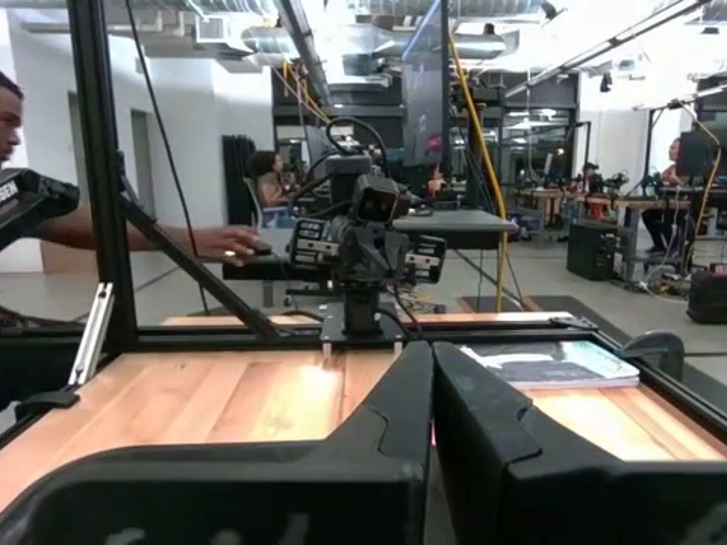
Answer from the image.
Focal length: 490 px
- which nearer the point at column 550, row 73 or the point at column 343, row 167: The point at column 343, row 167.
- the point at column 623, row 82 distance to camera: 17.8 feet.
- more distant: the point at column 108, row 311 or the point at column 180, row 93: The point at column 180, row 93.
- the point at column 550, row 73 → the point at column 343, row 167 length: 18.4 feet.
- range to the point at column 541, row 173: 18.6 feet.
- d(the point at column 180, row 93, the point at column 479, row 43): 10.7 feet.
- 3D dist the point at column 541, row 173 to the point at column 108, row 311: 18.6 feet.
